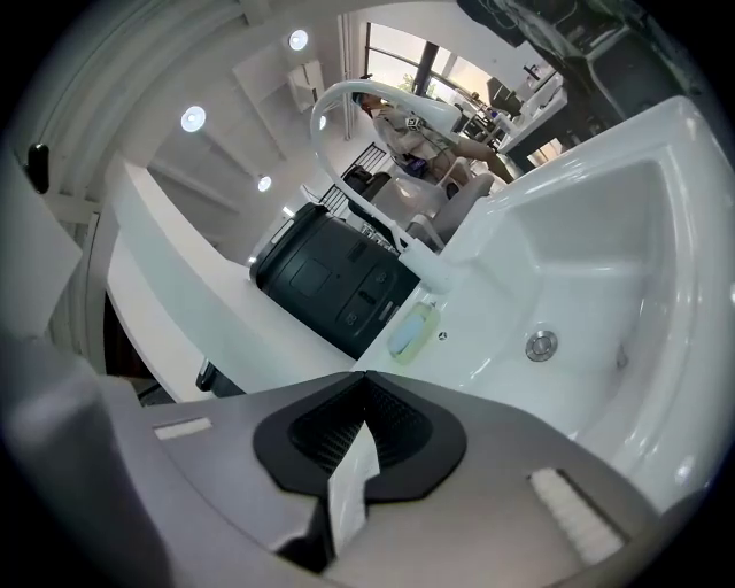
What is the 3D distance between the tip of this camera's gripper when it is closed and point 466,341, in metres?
0.266

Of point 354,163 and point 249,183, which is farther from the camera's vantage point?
point 354,163

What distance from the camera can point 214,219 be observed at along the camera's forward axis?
390.9 centimetres

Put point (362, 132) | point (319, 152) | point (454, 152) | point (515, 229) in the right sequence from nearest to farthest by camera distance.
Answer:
point (319, 152) → point (515, 229) → point (454, 152) → point (362, 132)

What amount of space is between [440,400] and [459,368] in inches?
10.75

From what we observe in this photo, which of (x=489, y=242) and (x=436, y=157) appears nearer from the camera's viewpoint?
(x=489, y=242)

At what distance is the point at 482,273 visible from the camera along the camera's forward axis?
291mm

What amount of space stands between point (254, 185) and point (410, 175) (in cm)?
553.0

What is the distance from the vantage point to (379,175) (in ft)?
3.810

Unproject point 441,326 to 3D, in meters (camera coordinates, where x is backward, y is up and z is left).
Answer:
(-0.298, -0.066, -0.133)

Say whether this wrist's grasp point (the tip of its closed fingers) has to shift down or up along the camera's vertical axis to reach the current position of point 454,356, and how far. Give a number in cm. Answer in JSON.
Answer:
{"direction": "down", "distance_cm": 7.0}

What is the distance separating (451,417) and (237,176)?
6.284 metres

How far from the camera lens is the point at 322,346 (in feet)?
1.957

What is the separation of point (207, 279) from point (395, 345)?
550 mm

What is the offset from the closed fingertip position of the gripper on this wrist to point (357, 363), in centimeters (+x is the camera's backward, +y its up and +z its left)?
(-29.3, -12.4, 1.8)

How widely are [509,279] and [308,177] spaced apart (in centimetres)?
639.3

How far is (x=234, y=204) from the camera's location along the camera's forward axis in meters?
4.178

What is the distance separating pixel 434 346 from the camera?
29.7 cm

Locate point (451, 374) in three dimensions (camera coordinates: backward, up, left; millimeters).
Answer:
(-287, -158, -156)

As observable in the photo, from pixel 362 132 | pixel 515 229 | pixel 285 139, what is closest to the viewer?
pixel 515 229

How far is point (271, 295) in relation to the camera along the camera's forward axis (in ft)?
2.313

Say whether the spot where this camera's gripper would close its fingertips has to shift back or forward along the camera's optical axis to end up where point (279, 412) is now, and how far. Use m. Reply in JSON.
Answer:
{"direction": "back", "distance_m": 0.050}

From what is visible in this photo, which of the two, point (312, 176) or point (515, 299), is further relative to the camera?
point (312, 176)

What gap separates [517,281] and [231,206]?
6336 millimetres

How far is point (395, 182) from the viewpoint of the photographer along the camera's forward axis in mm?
1144

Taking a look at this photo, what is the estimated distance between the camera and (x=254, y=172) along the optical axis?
4125 mm

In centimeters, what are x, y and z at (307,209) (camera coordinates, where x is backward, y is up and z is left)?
(-70.1, 35.3, 26.7)
